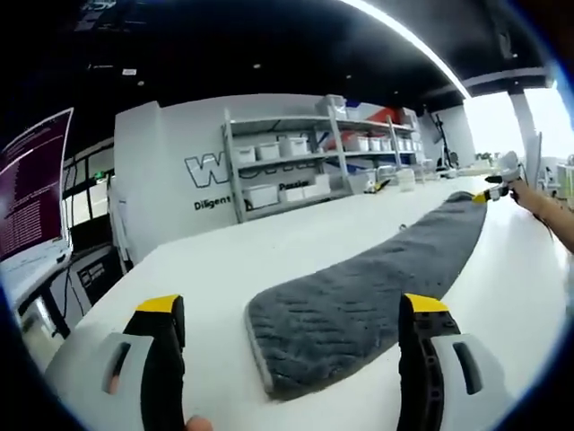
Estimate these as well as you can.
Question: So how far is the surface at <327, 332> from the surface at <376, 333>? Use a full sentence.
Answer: The straight-line distance between the surface at <327, 332> and the surface at <376, 333> is 0.05 meters.

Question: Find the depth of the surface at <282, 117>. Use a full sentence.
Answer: Seen from the camera, the surface at <282, 117> lies at a depth of 2.26 meters.

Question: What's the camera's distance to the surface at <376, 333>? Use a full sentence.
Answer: The camera depth at the surface at <376, 333> is 0.13 meters.

